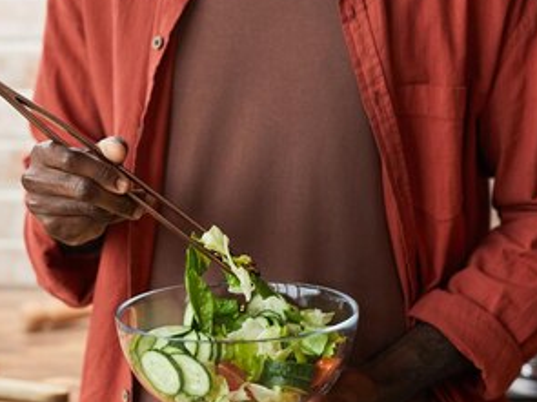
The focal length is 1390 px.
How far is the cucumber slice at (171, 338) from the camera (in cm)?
131.9
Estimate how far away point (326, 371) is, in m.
1.313
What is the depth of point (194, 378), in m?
1.267
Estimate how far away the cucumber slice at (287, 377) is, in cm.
128.1
